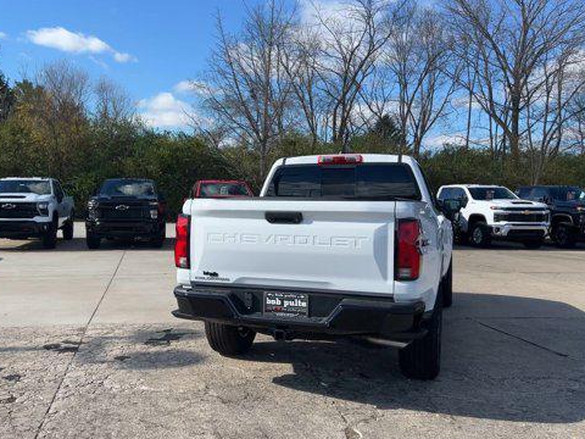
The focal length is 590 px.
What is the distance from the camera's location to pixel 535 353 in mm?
6211

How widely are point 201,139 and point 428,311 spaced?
23542 millimetres

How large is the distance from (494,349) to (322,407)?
8.58ft

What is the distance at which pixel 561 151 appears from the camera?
3433 cm

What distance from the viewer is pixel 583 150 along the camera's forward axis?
36.0 meters

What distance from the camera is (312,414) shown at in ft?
14.3

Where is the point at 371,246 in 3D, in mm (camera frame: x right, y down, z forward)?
(561, 196, 4258)

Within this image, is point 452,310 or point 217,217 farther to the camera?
point 452,310

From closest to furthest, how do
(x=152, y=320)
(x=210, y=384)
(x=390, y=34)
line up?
(x=210, y=384), (x=152, y=320), (x=390, y=34)

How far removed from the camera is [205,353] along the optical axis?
584 centimetres

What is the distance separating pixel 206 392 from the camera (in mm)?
4755

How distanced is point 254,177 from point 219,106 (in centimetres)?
352

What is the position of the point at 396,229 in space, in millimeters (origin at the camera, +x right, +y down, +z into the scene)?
(734, 73, 4210)

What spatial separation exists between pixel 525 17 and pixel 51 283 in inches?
1026

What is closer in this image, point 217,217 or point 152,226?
point 217,217

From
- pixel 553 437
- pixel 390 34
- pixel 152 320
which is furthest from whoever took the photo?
pixel 390 34

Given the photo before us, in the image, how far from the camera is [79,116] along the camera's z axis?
29.7 metres

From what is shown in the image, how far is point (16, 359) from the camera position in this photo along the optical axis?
5.41m

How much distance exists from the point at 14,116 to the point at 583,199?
28570 millimetres

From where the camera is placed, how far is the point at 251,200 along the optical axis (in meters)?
4.61

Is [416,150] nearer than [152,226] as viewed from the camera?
No

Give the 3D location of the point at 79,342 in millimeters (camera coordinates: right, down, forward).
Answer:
(-2239, 1290, 6067)

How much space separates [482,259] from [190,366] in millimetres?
11064
